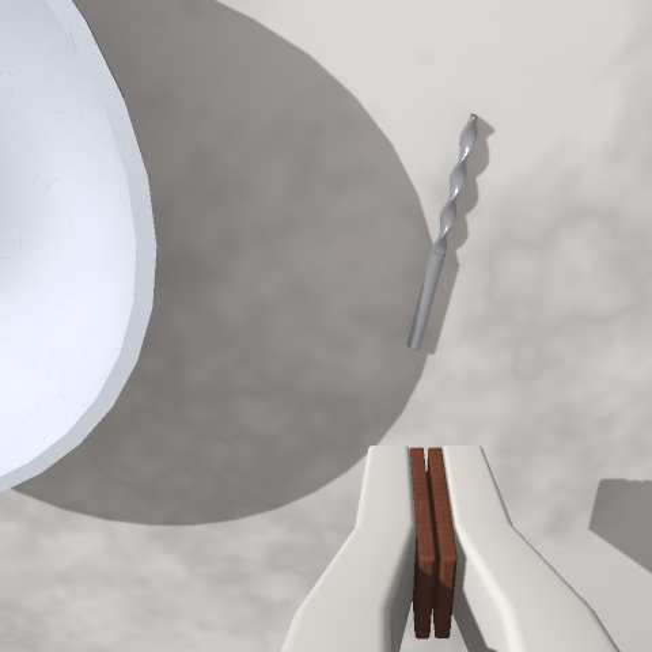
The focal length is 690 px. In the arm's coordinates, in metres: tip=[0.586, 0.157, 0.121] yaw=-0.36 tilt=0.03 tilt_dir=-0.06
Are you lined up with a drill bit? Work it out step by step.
Drill bit: at (442, 239)
Spot straight below the gripper: (404, 358)
Gap right in the picture ≈ 0.006 m
Gap up in the picture ≈ 0.029 m
Picture right, in the arm's axes = (cos(yaw), sin(yaw)) = (cos(-0.36), sin(-0.36)) = (0.936, -0.352)
Picture up, in the arm's axes = (-sin(yaw), cos(yaw)) = (0.352, 0.936)
Move = gap right × picture right + gap up × picture up = 0.006 × (0.936, -0.352) + 0.029 × (0.352, 0.936) = (0.016, 0.025) m
New position = tip + move = (0.586, 0.157) + (0.016, 0.025) = (0.602, 0.182) m
Length of the move = √(0.016² + 0.025²) = 0.030 m
Lined up (within 0.02 m)? 0.030 ≥ 0.02, so no
